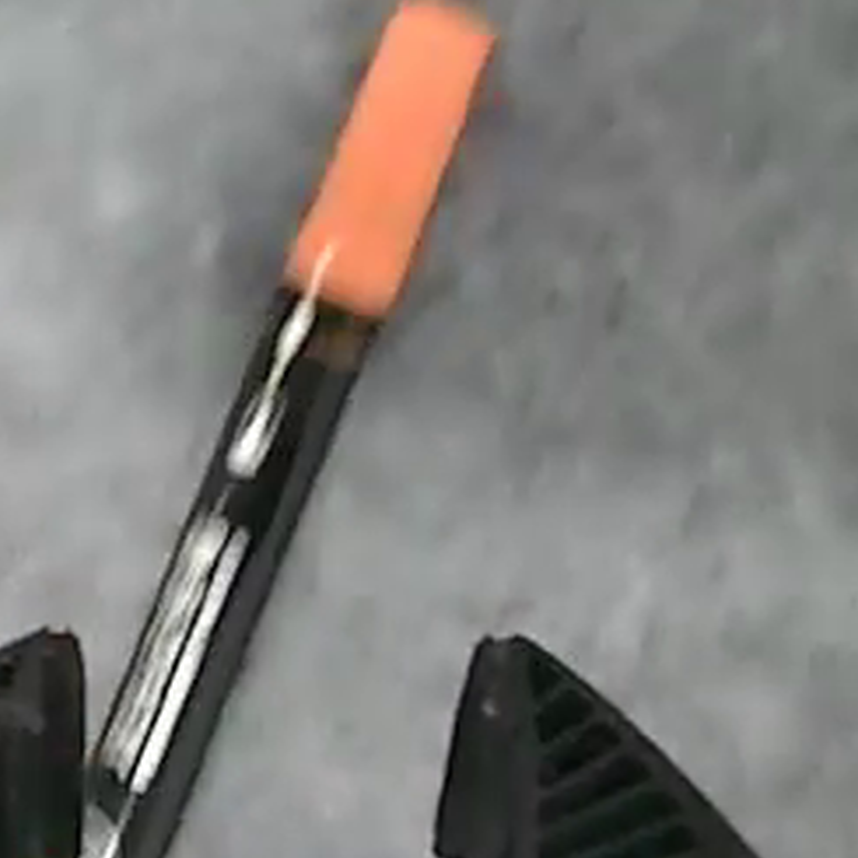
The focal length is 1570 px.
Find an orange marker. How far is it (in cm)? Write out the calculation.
Pixel: (362, 232)
Endpoints: (147, 616), (245, 654)
Size in pixels = sqrt((245 - 147)^2 + (654 - 616)^2) = 105 px
Actual size ≈ 1.0 cm
Distance from the camera = focal length * actual size / size in pixels = 1570 * 1.0 / 105 = 15.0 cm
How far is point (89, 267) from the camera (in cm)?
15.4
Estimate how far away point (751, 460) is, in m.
0.153
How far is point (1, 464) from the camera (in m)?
0.157
